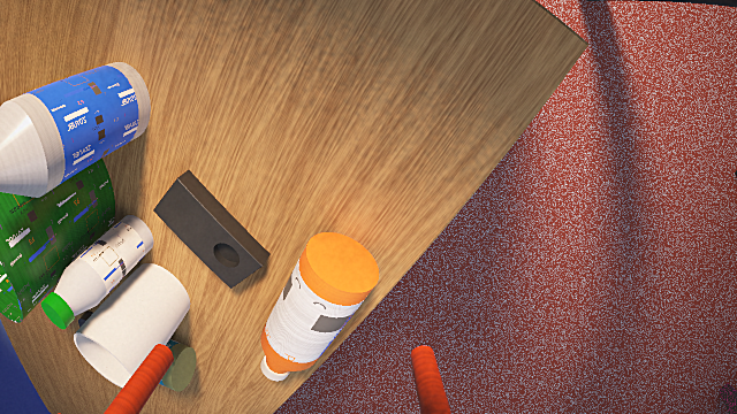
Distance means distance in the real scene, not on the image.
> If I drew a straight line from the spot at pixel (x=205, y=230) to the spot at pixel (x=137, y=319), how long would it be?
approximately 0.116 metres
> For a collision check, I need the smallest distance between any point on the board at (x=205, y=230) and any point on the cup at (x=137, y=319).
approximately 0.072 metres
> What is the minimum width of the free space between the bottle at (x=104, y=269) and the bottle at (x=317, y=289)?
approximately 0.139 metres
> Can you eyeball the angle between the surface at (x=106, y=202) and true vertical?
approximately 3 degrees
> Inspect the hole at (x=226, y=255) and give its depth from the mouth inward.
approximately 0.008 metres
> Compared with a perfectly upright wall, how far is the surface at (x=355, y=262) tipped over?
approximately 0 degrees
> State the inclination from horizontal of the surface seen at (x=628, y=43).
approximately 0 degrees
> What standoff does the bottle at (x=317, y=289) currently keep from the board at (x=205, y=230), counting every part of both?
approximately 0.025 metres
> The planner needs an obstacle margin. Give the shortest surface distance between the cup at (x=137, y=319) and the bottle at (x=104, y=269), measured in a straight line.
approximately 0.014 metres
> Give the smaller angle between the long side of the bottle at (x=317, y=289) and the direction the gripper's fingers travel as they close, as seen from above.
approximately 61 degrees
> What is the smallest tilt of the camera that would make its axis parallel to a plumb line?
approximately 31 degrees
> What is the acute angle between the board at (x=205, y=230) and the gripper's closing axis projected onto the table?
approximately 51 degrees
